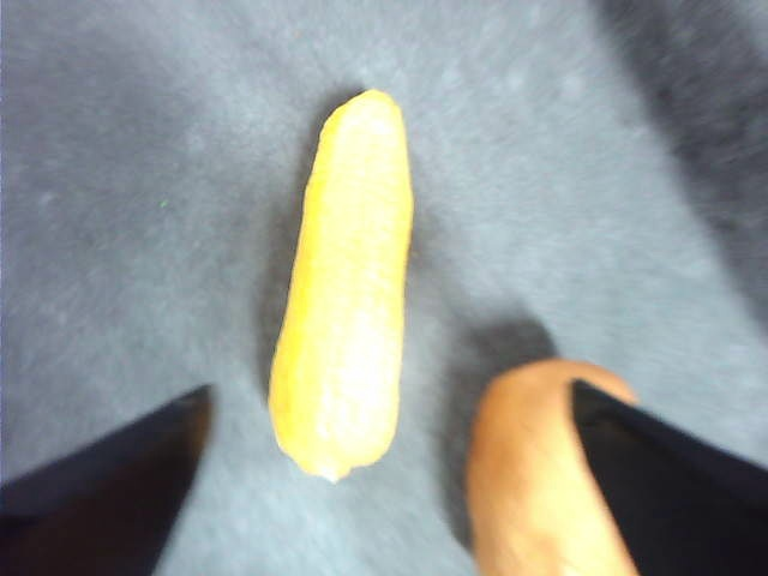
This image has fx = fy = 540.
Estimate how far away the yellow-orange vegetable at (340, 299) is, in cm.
18.9
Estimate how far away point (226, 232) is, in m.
0.208
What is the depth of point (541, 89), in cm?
23.9
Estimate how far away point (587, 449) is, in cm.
12.5
